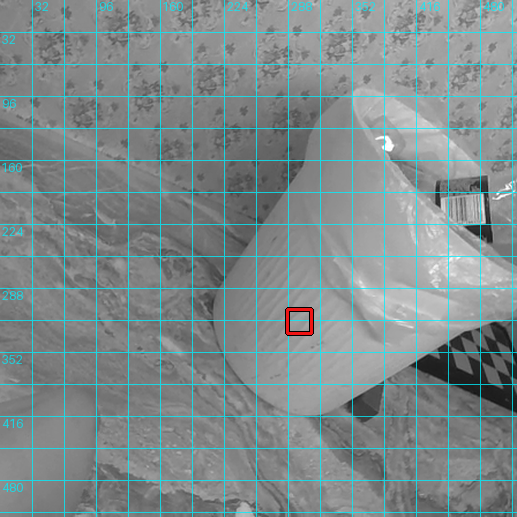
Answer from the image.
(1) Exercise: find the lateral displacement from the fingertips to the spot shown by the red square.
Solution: Left 2.1 cm.
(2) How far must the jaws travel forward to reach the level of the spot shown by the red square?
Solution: 29.0 cm.
